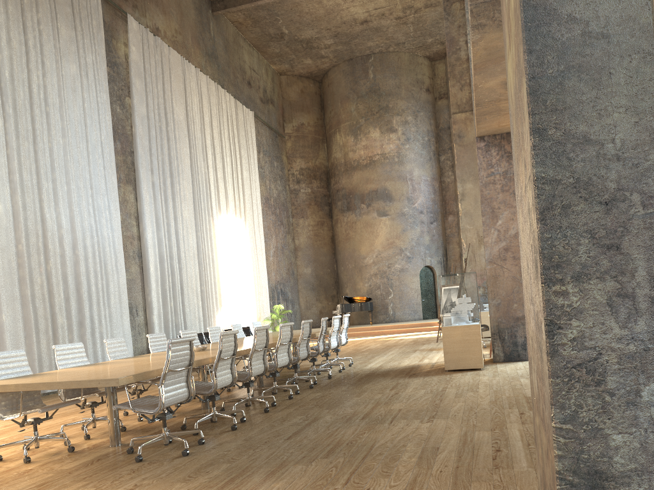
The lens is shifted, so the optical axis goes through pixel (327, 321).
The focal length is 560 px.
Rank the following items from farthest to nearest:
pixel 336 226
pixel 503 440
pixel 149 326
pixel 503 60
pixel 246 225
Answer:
pixel 336 226 > pixel 246 225 > pixel 149 326 > pixel 503 60 > pixel 503 440

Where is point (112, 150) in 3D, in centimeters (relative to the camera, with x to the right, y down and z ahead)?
(-483, -383, 1260)

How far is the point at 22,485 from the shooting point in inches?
171

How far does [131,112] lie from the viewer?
44.8 feet

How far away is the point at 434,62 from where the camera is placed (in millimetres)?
24542

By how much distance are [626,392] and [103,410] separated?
288 inches

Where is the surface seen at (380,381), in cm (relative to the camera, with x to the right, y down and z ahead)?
(80, 92, 845)

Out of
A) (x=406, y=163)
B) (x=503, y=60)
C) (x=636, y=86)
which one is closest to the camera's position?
(x=636, y=86)

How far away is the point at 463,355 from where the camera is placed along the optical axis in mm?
8841

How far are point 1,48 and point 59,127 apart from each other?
5.36ft

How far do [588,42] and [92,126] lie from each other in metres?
12.0

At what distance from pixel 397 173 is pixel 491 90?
16319 mm

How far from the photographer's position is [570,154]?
2099mm

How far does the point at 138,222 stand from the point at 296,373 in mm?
7237

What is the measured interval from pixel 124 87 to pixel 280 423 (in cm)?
1101

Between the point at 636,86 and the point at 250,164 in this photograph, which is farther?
the point at 250,164

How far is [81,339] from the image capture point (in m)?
11.2

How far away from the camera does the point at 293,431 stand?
18.0 ft

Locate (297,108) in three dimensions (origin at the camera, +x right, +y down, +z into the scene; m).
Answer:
(-1.29, -9.42, 24.90)

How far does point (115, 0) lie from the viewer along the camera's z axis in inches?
527

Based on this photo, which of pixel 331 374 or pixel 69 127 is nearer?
pixel 331 374

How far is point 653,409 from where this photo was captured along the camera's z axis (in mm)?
2060

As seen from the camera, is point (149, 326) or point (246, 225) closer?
point (149, 326)
